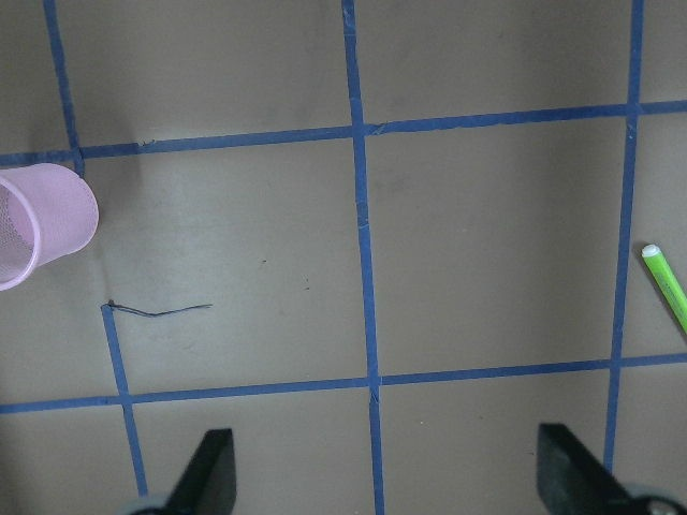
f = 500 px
(1) fingertips to the green pen under 20 inches? Yes or no?
Solution: yes
